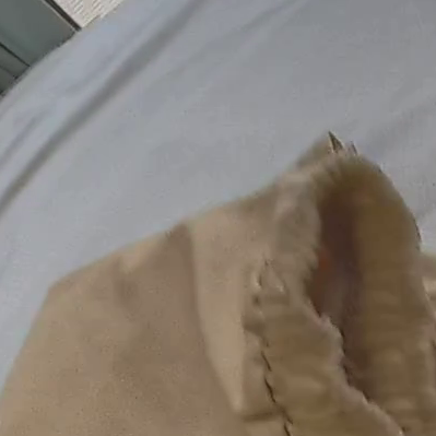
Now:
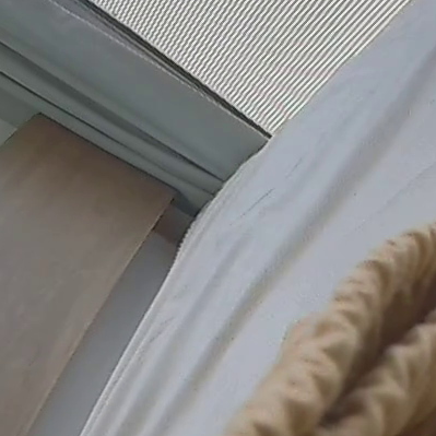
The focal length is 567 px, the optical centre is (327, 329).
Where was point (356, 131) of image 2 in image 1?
[145, 34]
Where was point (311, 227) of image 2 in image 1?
[94, 105]
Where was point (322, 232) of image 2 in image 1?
[101, 108]
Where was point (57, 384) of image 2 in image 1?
out of view
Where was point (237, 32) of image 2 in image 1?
out of view
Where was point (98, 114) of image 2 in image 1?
out of view
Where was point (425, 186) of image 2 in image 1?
[172, 78]
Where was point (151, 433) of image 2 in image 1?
out of view
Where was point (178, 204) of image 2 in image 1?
out of view
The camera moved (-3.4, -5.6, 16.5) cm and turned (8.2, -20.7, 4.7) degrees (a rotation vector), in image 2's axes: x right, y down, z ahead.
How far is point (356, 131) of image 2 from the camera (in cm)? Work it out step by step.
Match in image 1: (145, 34)
Lens distortion: too large to triangulate
Depth by eye ≈ 59.8 cm
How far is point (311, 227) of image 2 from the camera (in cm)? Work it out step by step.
Match in image 1: (94, 105)
Lens distortion: too large to triangulate
Depth by eye ≈ 49.0 cm
